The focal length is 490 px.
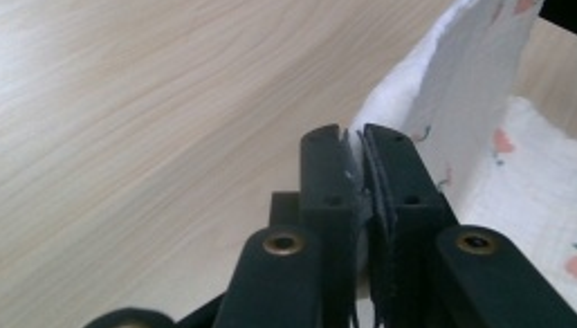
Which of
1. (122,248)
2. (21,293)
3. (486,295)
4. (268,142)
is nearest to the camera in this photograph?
(486,295)

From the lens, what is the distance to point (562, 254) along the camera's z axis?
30.1 centimetres

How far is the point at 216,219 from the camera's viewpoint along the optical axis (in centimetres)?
29.2

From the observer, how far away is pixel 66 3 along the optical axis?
40.2 centimetres

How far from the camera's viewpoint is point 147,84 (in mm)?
355

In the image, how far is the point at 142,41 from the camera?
0.385 m

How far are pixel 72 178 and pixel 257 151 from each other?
114 millimetres

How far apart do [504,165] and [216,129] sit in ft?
0.675

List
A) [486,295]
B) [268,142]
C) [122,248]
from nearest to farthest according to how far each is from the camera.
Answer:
[486,295] → [122,248] → [268,142]

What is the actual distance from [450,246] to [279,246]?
0.082 ft

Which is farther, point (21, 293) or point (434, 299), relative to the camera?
point (21, 293)

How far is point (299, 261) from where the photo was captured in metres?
0.068

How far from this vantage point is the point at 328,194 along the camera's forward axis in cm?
8.3

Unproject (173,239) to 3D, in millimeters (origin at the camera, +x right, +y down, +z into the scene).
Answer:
(-64, 42, 279)

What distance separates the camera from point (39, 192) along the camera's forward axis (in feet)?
0.935

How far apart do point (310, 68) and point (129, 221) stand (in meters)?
0.193

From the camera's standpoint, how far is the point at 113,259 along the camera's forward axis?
26.6cm

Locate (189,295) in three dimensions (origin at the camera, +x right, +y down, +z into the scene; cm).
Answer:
(-5.1, 6.8, 26.0)

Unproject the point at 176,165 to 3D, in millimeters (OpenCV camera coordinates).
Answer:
(-71, 0, 313)

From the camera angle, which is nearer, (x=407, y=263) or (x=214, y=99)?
(x=407, y=263)

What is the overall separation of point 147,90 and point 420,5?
299 millimetres

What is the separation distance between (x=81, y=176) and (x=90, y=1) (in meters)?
0.189
